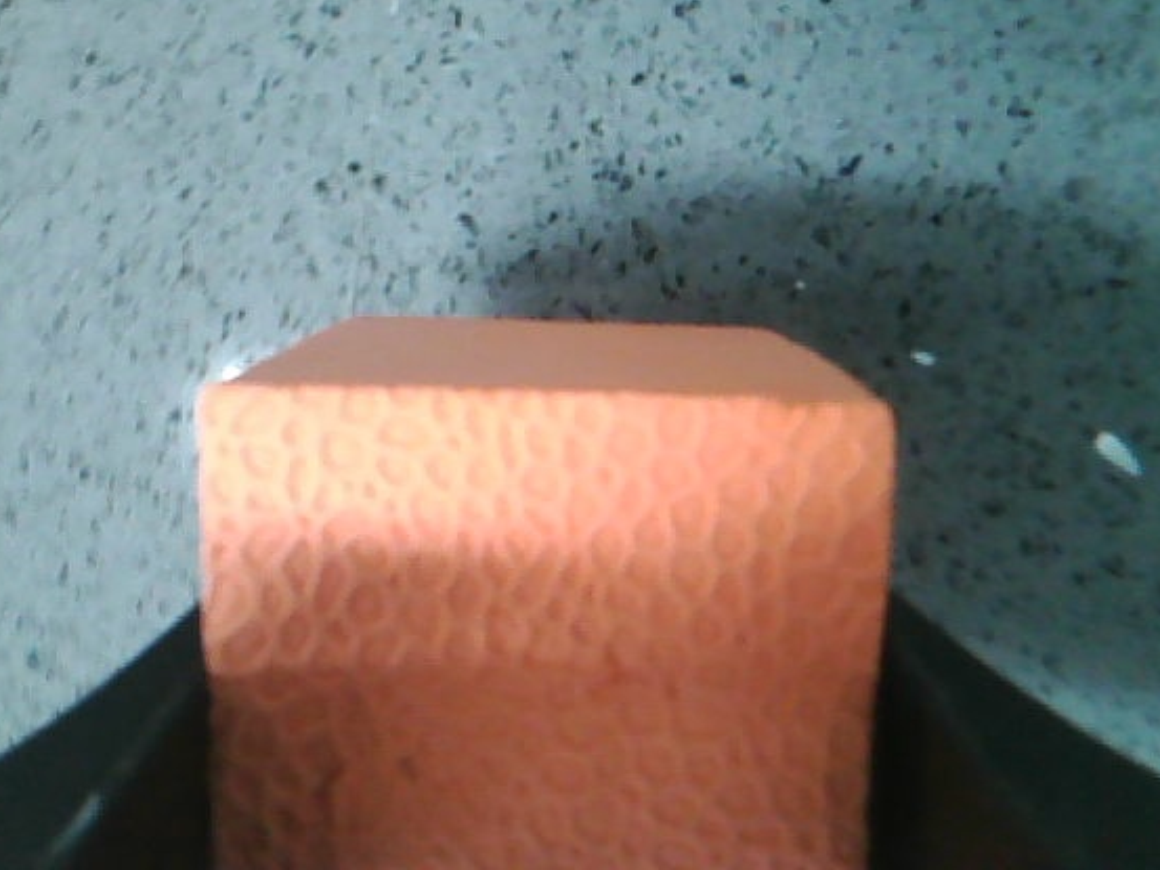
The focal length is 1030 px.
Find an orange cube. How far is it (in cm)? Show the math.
Location: (544, 602)
Opposite edges: (204, 594), (886, 594)
Apparent size = 886 - 204 = 682 px
True size ≈ 5.7 cm
Distance from the camera = focal length * true size / apparent size = 1030 * 5.7 / 682 = 8.6 cm
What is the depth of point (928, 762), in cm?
7.8
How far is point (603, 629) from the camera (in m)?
0.086
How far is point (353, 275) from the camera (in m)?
0.180
